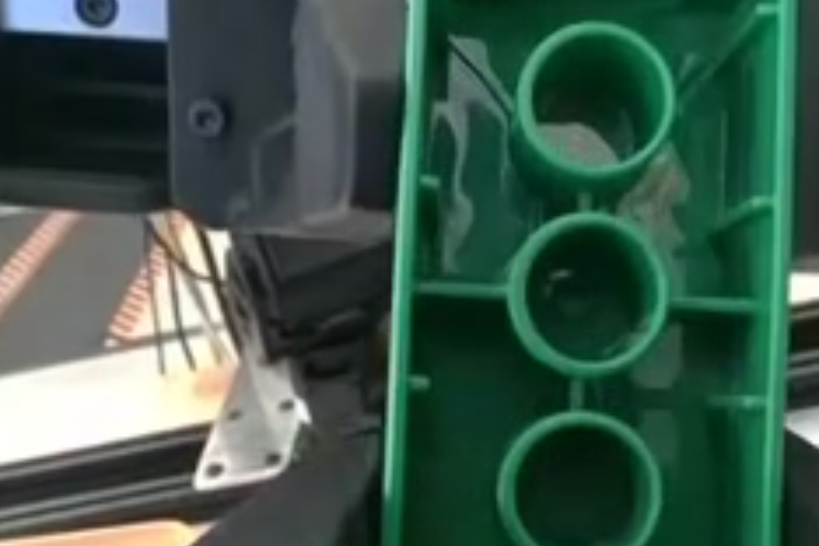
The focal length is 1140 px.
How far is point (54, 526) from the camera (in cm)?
57.6
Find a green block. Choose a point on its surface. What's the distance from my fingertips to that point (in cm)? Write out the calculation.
Where the fingertips would meet: at (563, 471), depth: about 11.0 cm
Green block: at (586, 295), depth: about 10.0 cm
Ahead = object depth - fingertip depth = 10.0 - 11.0 = -1.0 cm
Right of the fingertips: about 0.1 cm
Down from the fingertips: about -1.7 cm
Distance = sqrt(ahead^2 + right^2 + down^2) = sqrt((-1.0)^2 + 0.1^2 + (-1.7)^2) = 2.0 cm
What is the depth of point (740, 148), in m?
0.101
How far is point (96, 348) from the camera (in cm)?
278.8
